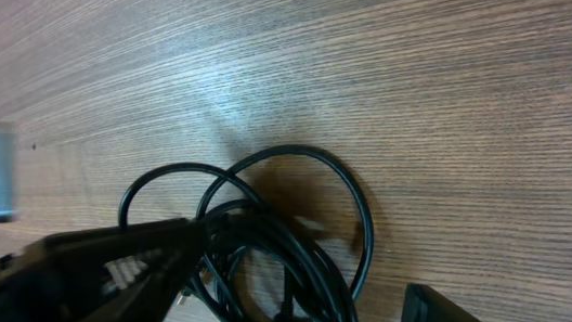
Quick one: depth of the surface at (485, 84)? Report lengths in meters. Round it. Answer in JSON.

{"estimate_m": 0.16}

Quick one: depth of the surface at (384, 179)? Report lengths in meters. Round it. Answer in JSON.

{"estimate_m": 0.19}

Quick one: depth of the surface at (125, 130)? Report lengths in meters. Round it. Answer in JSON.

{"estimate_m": 0.29}

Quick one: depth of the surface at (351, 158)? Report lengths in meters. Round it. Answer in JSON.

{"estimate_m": 0.20}

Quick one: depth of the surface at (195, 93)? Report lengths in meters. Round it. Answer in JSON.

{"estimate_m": 0.25}

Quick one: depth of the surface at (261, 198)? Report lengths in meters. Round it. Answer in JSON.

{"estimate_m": 0.22}

